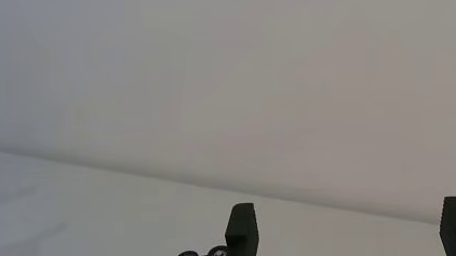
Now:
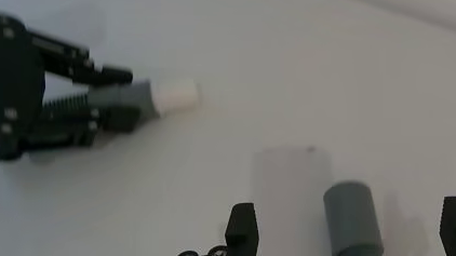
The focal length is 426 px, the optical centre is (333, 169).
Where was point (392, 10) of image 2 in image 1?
[299, 181]
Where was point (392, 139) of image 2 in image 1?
out of view
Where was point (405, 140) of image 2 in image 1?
out of view
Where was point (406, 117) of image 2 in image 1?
out of view
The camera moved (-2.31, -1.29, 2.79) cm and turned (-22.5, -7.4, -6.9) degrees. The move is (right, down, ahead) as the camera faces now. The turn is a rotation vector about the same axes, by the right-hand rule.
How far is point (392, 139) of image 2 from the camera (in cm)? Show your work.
Same point in image 1: out of view, so can't triangulate
Depth by eye ≈ 28.1 cm
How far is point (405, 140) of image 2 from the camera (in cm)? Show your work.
Same point in image 1: out of view, so can't triangulate
Depth by eye ≈ 28.1 cm
